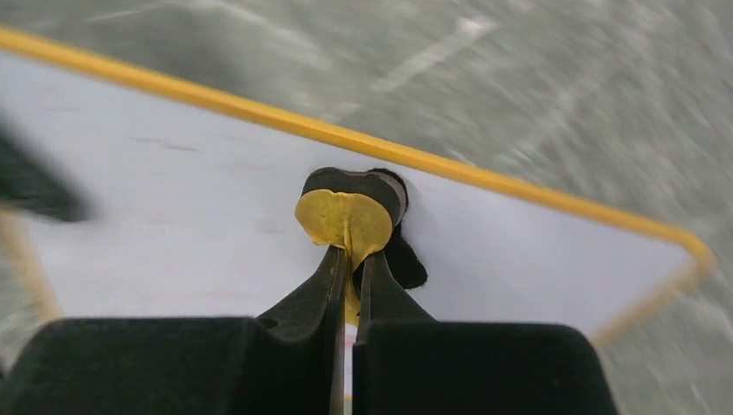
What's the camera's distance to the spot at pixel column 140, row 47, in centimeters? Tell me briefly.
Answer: Measured from the camera, the spot at pixel column 140, row 47 is 26.2 centimeters away.
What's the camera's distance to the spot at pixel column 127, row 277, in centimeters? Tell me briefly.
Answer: Measured from the camera, the spot at pixel column 127, row 277 is 19.0 centimeters away.
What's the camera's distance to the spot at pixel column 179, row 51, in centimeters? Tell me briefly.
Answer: Measured from the camera, the spot at pixel column 179, row 51 is 26.3 centimeters away.
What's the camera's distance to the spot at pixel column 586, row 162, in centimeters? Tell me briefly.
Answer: Measured from the camera, the spot at pixel column 586, row 162 is 27.9 centimeters away.
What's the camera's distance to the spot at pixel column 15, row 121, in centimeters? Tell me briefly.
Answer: Measured from the camera, the spot at pixel column 15, row 121 is 13.8 centimeters away.
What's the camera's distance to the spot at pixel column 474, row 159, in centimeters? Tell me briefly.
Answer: Measured from the camera, the spot at pixel column 474, row 159 is 27.6 centimeters away.
